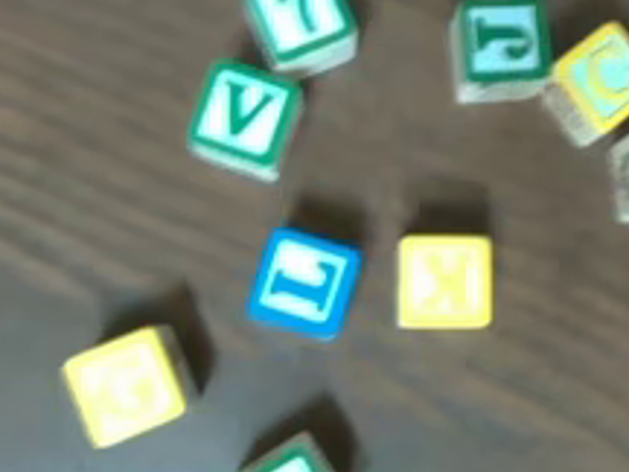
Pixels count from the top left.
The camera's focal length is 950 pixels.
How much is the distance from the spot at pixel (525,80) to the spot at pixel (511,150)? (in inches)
1.4 inches

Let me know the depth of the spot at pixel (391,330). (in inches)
13.5 inches

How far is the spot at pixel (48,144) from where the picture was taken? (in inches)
13.9 inches

